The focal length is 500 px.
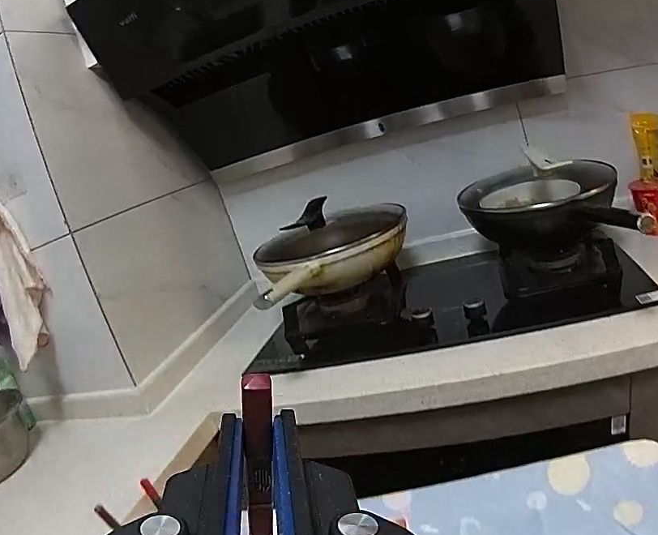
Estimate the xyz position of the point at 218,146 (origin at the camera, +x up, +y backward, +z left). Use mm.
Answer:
(293, -1161, 258)

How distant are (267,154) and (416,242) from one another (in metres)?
0.421

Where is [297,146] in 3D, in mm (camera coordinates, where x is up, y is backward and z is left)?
(286, -1165, 69)

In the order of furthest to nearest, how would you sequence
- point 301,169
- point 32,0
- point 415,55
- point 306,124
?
1. point 301,169
2. point 306,124
3. point 415,55
4. point 32,0

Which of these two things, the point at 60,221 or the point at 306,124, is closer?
the point at 60,221

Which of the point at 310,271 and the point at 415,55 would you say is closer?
the point at 310,271

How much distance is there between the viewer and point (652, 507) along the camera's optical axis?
409mm

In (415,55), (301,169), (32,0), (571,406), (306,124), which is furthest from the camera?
(301,169)

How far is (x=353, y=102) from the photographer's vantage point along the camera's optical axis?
1069mm

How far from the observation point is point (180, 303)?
1031 mm

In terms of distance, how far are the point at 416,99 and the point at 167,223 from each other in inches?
23.97

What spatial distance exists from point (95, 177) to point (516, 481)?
33.23 inches

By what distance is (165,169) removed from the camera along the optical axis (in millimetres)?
1091

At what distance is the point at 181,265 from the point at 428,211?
0.596 metres

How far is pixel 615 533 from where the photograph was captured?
399 millimetres

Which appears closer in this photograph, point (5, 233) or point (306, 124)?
point (5, 233)

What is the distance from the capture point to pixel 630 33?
94.5cm

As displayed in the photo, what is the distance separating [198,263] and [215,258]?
82 mm

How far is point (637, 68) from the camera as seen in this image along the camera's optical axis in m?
0.968

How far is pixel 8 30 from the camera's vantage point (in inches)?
26.96

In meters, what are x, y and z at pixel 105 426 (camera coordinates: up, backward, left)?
(-0.295, -0.834, 0.410)

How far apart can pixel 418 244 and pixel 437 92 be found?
14.86 inches

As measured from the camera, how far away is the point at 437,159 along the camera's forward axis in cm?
116.3
